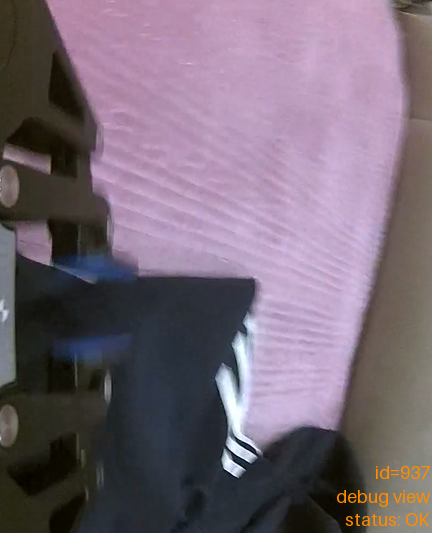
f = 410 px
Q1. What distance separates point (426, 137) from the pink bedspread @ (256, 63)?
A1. ~38.6 centimeters.

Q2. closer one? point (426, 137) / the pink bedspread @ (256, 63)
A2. The pink bedspread @ (256, 63).

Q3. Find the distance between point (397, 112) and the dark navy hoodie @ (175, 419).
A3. ~53.5 centimeters.

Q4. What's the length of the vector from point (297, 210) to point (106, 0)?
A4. ~24.1 centimeters.

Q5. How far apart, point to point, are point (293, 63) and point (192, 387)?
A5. ~27.4 centimeters.

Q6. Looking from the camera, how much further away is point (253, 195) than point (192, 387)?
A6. ~6.0 centimeters.

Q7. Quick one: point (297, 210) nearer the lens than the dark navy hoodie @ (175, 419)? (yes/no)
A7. No.

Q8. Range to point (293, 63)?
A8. ~32.2 centimeters.

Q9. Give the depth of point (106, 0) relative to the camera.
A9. ~18.0 centimeters.

